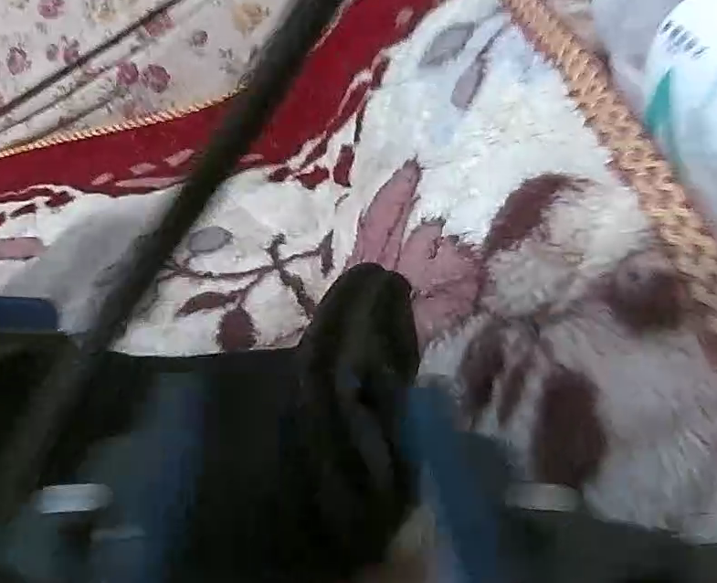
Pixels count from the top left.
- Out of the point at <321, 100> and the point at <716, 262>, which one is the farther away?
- the point at <321, 100>
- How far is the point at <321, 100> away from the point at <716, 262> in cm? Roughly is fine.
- around 32 cm
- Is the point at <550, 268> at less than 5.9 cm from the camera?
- no
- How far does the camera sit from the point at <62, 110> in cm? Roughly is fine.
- around 44 cm
